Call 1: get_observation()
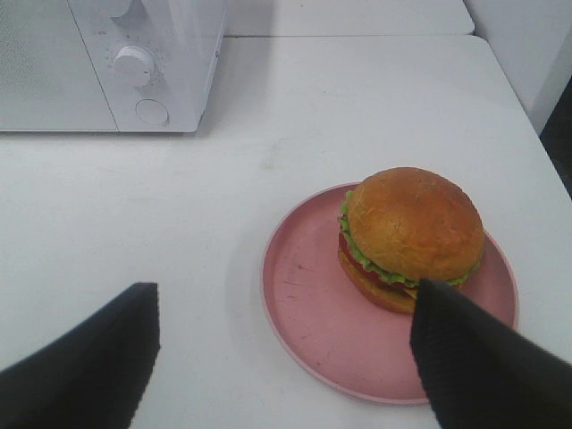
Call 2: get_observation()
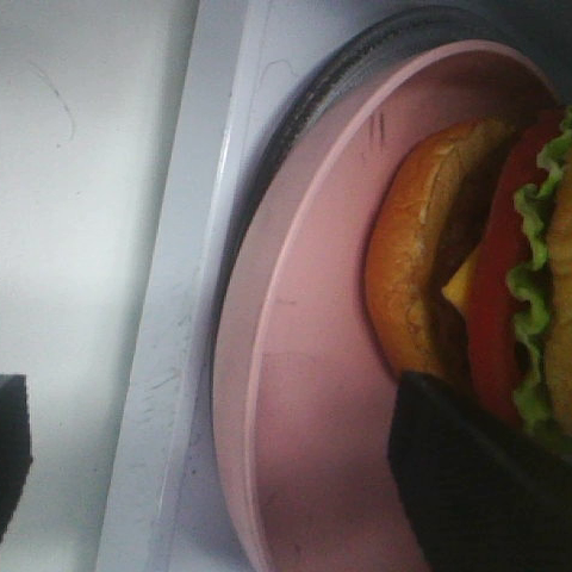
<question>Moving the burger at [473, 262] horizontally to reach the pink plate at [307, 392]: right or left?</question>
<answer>left</answer>
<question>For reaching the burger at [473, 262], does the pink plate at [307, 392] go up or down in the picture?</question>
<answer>up</answer>
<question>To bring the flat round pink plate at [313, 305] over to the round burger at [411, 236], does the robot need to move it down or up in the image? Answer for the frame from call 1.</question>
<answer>up</answer>
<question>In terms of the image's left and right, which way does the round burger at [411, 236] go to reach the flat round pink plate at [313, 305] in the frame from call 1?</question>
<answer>left</answer>
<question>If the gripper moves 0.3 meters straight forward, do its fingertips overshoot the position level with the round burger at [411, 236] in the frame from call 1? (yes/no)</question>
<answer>yes</answer>
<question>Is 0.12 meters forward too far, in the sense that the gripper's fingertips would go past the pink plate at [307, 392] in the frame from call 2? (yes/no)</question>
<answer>yes</answer>
